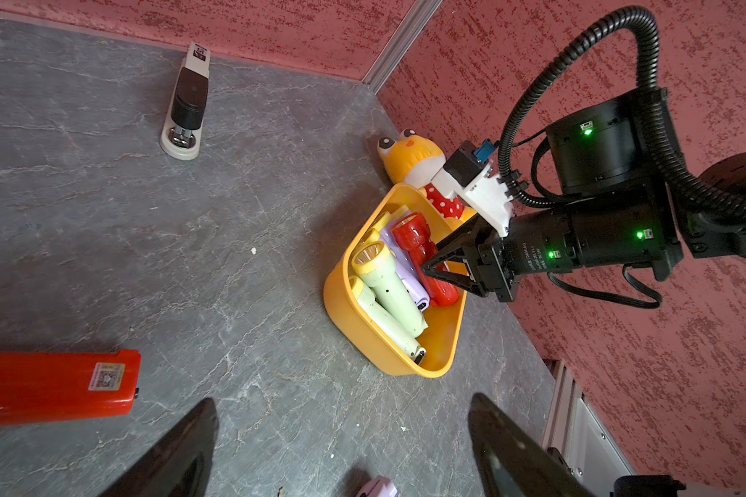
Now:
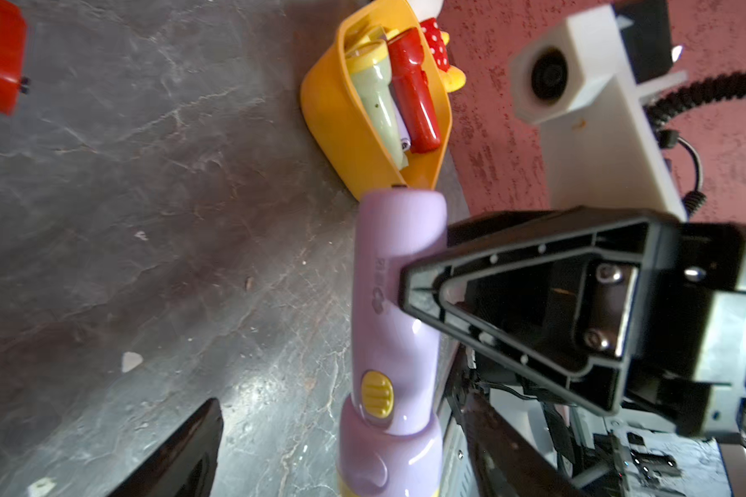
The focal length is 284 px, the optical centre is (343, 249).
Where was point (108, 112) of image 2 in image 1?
[183, 377]
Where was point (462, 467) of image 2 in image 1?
out of view
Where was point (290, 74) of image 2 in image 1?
[315, 278]
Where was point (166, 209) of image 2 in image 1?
[217, 443]
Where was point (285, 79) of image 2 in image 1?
[311, 284]
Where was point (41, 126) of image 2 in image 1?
[143, 407]
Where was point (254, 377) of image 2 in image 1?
out of view
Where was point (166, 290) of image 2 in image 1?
out of view
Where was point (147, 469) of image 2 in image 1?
on the gripper
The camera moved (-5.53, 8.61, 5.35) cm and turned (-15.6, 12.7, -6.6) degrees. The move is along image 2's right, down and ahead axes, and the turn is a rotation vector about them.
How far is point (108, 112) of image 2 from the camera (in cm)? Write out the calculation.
Same point in image 1: (183, 377)
Lens distortion: small, but non-square pixels can throw off triangulation
Depth ≈ 15.1 cm
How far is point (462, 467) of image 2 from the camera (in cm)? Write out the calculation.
Same point in image 1: out of view, so can't triangulate
Depth ≈ 35.6 cm
